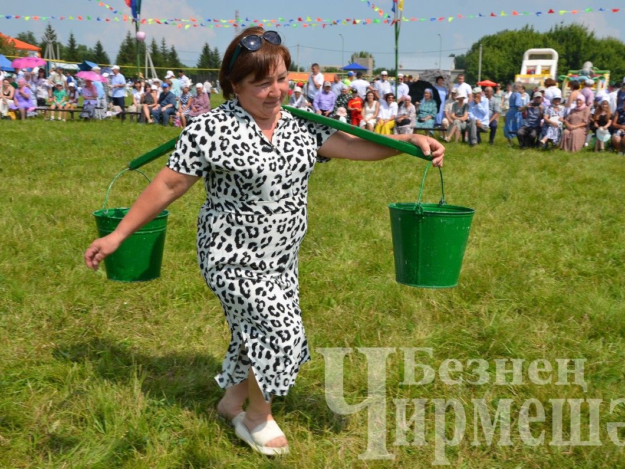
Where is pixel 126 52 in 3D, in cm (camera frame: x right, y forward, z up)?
(-2349, 8052, 2295)

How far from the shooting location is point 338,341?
3529 mm

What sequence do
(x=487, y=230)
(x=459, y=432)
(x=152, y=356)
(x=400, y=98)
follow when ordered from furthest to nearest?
(x=400, y=98)
(x=487, y=230)
(x=152, y=356)
(x=459, y=432)

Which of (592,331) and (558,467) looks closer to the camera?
(558,467)

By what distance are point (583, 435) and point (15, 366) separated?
269 centimetres

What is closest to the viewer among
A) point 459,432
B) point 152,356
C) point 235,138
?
point 235,138

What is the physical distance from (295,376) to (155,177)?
94 cm

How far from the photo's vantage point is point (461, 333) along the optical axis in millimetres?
3608

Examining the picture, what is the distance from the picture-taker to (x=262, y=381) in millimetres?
2488

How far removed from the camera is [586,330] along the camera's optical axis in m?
3.62

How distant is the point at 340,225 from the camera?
19.4 feet

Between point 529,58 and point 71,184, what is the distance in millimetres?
30793

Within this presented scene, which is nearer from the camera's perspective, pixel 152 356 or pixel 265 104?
pixel 265 104

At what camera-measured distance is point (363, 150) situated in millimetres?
2613

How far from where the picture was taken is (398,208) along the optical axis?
2648 millimetres

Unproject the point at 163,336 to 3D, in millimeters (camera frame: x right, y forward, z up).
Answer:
(-850, 3635, -583)

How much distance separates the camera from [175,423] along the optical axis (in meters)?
2.78

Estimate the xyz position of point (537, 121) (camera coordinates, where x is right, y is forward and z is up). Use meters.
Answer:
(4.79, 13.34, 2.40)

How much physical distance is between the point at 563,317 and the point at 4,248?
13.4ft

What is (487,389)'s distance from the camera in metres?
3.01

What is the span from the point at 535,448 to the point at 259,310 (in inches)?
50.7

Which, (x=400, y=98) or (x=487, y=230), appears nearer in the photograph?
(x=487, y=230)

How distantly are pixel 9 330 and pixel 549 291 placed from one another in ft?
10.9
